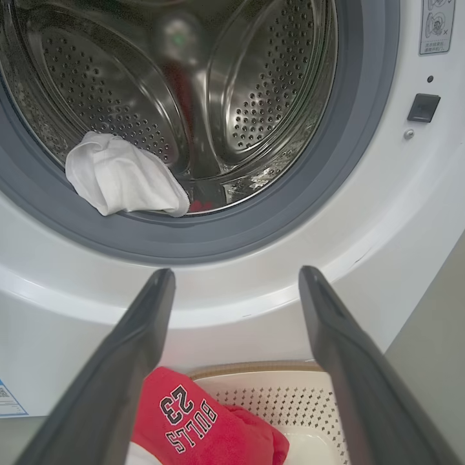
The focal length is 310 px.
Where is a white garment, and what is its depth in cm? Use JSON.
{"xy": [119, 176], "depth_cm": 33.4}
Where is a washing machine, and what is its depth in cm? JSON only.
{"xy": [329, 113], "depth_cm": 28.0}
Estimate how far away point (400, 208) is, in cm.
30.7
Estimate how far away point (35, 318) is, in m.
0.324
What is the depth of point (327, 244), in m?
0.335
